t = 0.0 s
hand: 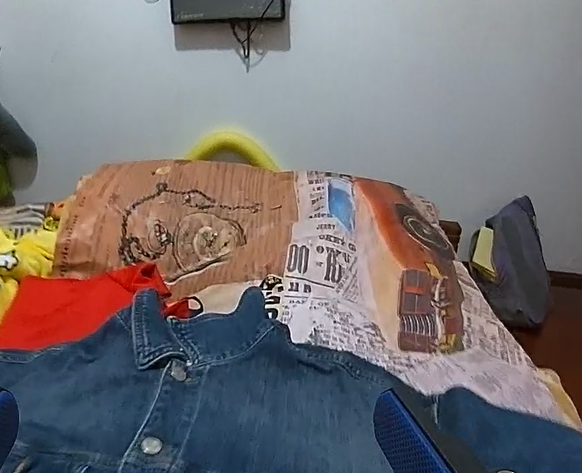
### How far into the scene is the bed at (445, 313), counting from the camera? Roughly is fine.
0.60 m

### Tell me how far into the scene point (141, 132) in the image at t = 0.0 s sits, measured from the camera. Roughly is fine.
1.54 m

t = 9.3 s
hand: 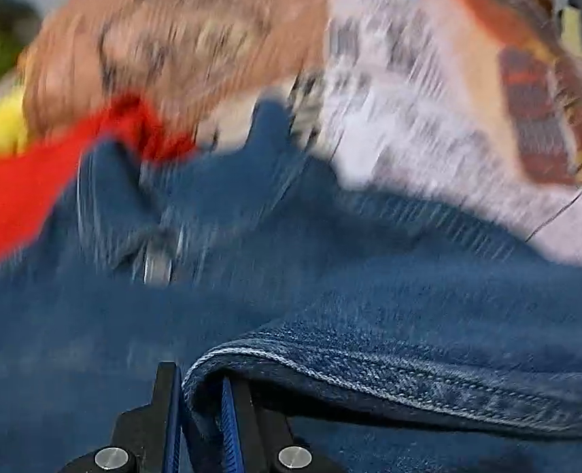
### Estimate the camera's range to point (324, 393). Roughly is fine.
0.11 m

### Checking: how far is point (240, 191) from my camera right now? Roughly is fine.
0.26 m

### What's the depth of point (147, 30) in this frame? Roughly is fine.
0.46 m

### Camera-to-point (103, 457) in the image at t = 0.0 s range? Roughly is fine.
0.28 m

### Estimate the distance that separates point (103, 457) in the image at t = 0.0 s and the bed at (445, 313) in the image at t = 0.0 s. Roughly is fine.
0.51 m

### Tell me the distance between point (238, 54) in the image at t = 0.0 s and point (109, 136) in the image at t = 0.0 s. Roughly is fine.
0.62 m

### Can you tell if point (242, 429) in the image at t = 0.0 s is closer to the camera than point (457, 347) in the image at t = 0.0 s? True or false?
true

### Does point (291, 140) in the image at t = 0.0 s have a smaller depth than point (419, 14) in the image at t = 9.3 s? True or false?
false

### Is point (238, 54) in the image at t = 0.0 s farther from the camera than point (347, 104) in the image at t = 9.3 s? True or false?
true

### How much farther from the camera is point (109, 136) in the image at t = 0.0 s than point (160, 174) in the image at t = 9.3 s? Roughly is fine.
1.26 m

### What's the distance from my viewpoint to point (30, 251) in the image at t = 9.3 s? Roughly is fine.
0.27 m

